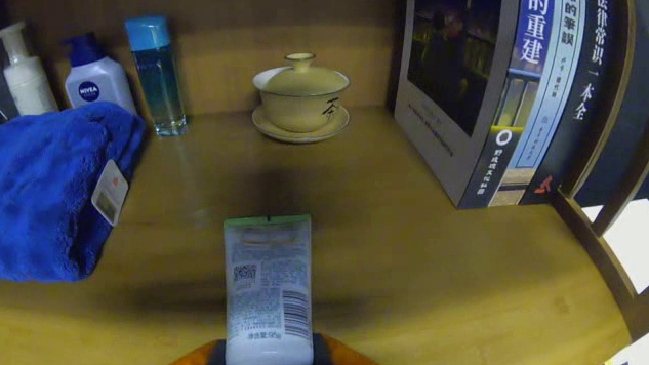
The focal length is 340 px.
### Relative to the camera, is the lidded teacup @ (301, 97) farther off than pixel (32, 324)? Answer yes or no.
Yes.

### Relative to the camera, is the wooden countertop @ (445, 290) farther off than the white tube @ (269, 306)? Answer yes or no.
Yes.

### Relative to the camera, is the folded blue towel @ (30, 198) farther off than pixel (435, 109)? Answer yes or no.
No.

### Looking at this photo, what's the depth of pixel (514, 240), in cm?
Approximately 22.2cm.

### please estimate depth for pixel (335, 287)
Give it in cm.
Approximately 18.9cm.

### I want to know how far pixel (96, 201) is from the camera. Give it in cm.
Approximately 20.0cm.

